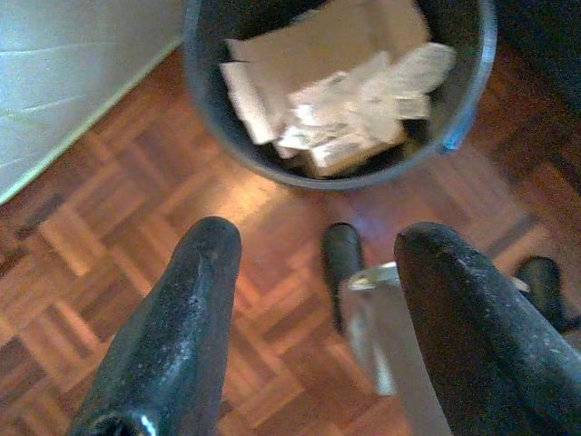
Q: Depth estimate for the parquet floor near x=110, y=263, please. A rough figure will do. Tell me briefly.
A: 25 inches or so.
